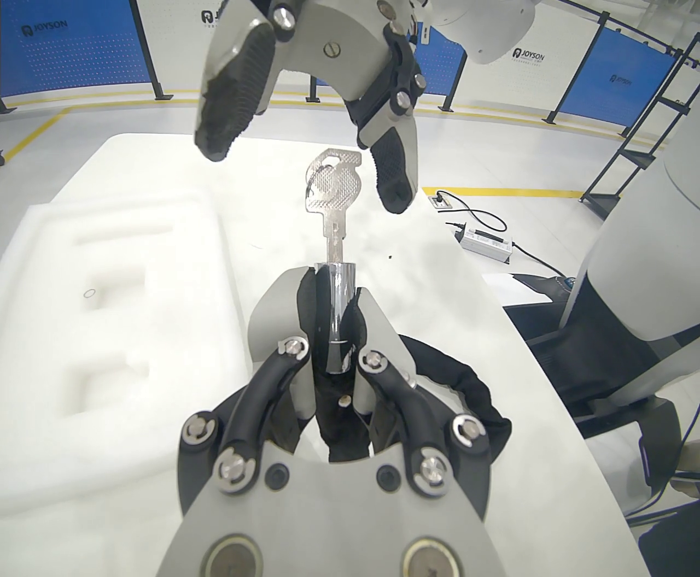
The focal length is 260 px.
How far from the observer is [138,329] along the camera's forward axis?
0.210m

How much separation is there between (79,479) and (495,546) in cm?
27.9

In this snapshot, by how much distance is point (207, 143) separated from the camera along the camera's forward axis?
0.337 ft

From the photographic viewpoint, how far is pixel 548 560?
0.168m

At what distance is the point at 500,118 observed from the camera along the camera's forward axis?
2952mm

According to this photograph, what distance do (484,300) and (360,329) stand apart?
0.293 m

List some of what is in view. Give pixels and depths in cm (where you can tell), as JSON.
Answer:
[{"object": "black fabric-covered chain", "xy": [465, 392]}, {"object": "chrome lock cylinder", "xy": [342, 294], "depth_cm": 11.0}, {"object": "silver key", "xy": [333, 185], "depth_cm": 11.9}]

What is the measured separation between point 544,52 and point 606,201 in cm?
187.2

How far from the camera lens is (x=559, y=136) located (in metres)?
2.850

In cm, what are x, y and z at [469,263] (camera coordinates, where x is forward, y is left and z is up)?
(37.8, -19.6, 4.4)

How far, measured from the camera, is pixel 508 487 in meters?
0.199

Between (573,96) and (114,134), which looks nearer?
(114,134)

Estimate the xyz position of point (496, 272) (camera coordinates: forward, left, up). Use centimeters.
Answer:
(126.0, -79.2, 10.3)

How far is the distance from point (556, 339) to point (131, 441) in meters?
0.810

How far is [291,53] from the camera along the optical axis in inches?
4.85

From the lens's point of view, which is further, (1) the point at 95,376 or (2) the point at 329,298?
(1) the point at 95,376

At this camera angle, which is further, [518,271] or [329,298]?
[518,271]

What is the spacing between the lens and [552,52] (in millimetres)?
2474
